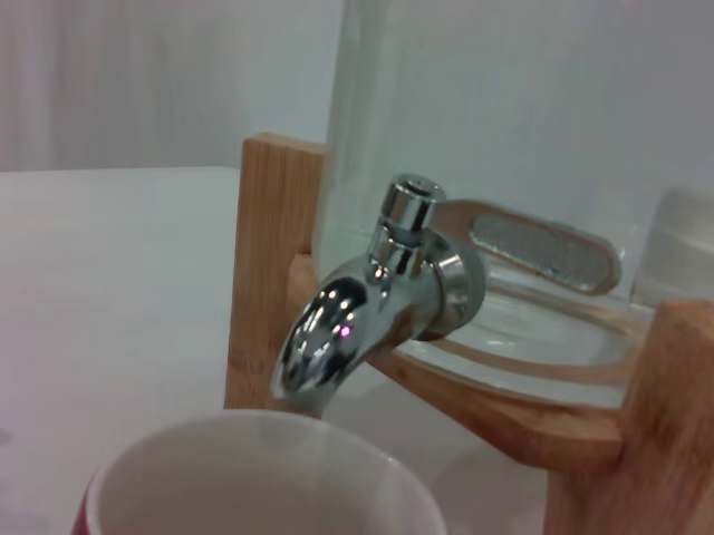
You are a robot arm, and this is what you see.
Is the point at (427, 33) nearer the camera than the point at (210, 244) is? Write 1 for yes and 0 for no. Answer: 1
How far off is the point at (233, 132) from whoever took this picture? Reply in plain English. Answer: The point at (233, 132) sits 67.5cm from the camera.
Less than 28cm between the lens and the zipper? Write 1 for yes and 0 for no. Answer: This photo doesn't show any zipper.
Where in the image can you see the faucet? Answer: (357, 313)
